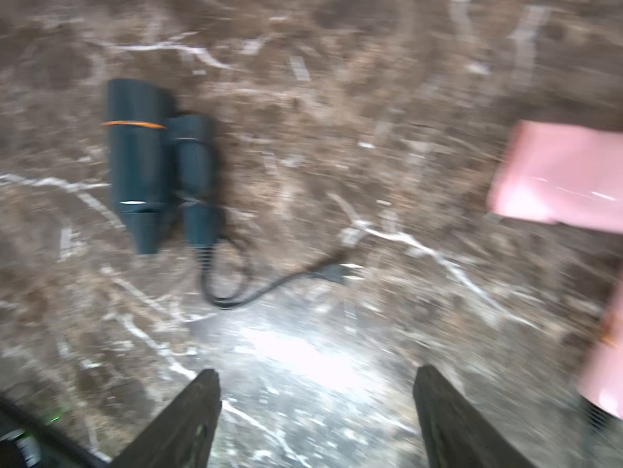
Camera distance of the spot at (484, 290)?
approx. 24.4 centimeters
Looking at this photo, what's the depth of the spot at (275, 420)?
approx. 29.9 centimeters
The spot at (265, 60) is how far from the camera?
approx. 28.3 centimeters
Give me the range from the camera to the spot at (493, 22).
approx. 23.3 centimeters
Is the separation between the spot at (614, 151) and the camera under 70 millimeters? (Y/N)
N
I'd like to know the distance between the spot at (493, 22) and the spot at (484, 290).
approx. 23.0 centimeters
